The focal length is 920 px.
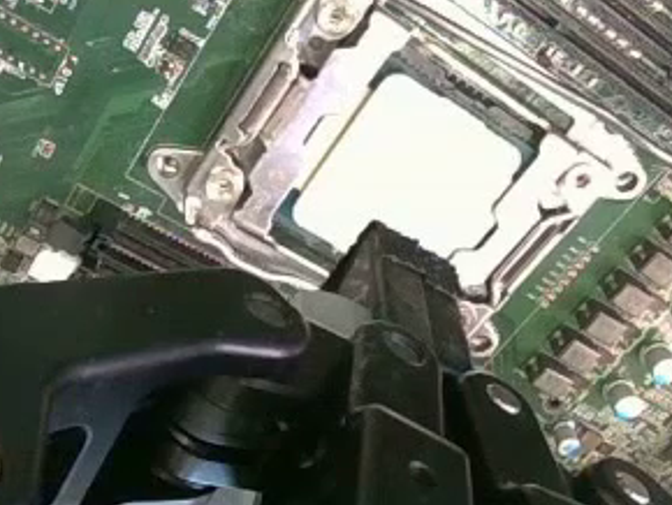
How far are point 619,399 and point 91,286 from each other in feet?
0.618

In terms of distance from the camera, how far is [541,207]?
22.6 cm

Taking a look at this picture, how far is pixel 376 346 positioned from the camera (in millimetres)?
119

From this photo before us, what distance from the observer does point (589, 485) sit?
11.6 cm

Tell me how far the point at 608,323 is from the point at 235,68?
0.115 m

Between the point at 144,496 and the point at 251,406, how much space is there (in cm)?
1.6

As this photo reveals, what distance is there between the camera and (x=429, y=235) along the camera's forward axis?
0.223 m

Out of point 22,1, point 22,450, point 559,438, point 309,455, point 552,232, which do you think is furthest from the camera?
point 559,438

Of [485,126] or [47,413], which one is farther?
[485,126]

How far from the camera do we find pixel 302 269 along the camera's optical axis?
0.760 feet

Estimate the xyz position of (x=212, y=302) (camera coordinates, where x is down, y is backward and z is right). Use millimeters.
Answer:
(6, -108, -15)

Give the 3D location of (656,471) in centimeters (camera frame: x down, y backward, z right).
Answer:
(6.7, -27.6, 9.8)

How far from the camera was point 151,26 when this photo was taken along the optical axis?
20.2 cm

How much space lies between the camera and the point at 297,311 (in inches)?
4.97

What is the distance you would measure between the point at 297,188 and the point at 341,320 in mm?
90

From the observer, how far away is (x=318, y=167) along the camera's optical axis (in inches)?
8.39

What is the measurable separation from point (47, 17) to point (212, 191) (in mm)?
51

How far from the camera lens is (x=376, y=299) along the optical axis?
0.454 feet

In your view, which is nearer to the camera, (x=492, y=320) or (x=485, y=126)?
(x=485, y=126)

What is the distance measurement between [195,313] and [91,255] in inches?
4.66

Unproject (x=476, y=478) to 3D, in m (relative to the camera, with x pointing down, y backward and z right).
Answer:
(0.027, -0.109, 0.017)

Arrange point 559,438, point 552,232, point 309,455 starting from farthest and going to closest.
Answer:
point 559,438, point 552,232, point 309,455

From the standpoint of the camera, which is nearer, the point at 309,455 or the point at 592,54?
the point at 309,455
